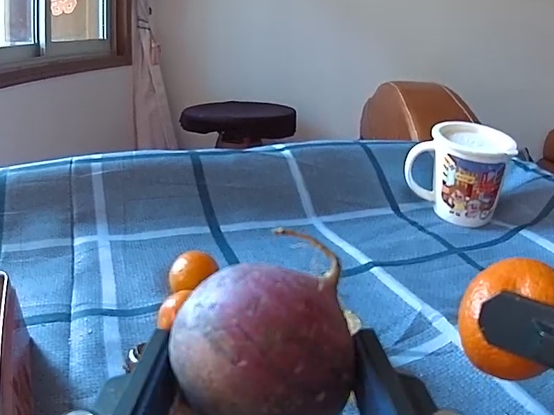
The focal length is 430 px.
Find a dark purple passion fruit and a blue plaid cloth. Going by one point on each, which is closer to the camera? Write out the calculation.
Dark purple passion fruit: at (261, 354), depth ≈ 8.9 cm
Blue plaid cloth: at (414, 242), depth ≈ 39.7 cm
Comparison: 8.9 < 39.7
Answer: dark purple passion fruit
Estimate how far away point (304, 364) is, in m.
0.090
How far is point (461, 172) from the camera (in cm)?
41.1
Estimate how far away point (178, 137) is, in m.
2.566
